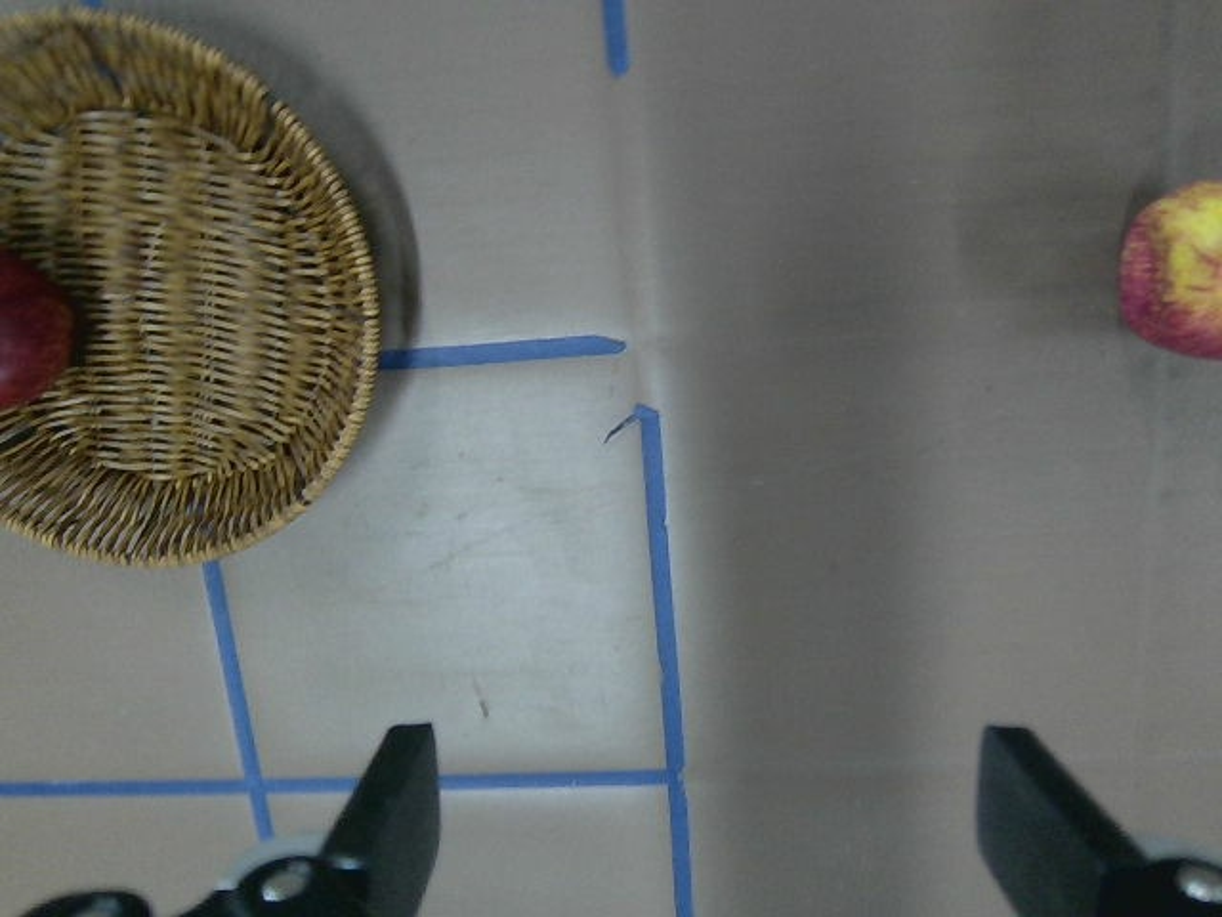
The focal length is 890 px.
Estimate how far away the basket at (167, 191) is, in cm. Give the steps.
Real size ≈ 22.5 cm
Opposite edges: (189, 39), (189, 560)
Size in the image = 560 - 39 = 521 px
Distance from the camera = focal length * real size / size in the image = 890 * 22.5 / 521 = 38.4 cm
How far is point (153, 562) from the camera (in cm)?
41.4
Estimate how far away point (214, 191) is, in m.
0.40
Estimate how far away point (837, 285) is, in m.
0.40
